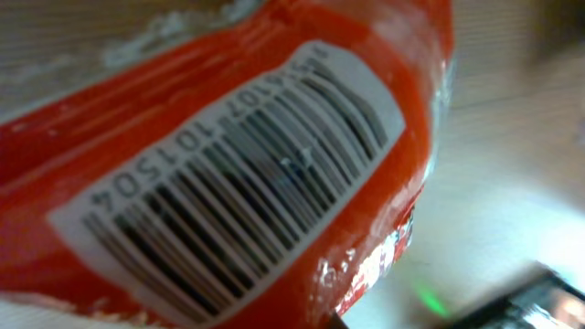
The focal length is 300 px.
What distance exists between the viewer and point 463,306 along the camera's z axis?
33.8cm

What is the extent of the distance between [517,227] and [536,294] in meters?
0.248

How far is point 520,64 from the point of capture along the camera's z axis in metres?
0.142

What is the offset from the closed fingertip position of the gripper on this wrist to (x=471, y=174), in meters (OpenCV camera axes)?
(0.109, -0.028, 0.084)

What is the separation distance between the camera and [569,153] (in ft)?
0.745

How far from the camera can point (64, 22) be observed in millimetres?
67

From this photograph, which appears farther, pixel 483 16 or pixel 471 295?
pixel 471 295

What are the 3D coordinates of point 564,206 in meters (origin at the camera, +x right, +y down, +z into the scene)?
(0.272, 0.042, 0.295)

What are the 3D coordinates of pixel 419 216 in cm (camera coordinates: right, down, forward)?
(7.7, 3.1, 18.0)

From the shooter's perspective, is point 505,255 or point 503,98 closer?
point 503,98

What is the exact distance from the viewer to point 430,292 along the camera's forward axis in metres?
0.263

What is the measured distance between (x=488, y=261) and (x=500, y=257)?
0.018m

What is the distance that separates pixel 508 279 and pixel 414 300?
0.188m

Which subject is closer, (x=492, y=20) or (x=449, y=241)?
(x=492, y=20)

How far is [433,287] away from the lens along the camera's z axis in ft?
0.852

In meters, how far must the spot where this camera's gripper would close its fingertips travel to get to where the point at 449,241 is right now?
0.173

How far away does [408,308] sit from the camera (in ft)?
0.854

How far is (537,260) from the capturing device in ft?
1.207

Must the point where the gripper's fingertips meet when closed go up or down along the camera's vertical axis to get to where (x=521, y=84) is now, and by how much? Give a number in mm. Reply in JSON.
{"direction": "up", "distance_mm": 75}

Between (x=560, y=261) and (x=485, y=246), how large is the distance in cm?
29.3

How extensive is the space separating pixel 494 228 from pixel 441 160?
0.136 meters

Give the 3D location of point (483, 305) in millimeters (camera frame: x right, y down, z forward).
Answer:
(247, 182, 380)

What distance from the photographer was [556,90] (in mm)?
168

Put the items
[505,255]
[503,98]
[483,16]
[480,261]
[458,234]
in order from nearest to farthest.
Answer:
[483,16] → [503,98] → [458,234] → [480,261] → [505,255]

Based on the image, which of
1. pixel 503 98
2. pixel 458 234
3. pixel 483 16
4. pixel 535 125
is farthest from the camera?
pixel 458 234

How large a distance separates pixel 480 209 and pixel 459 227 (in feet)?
0.065
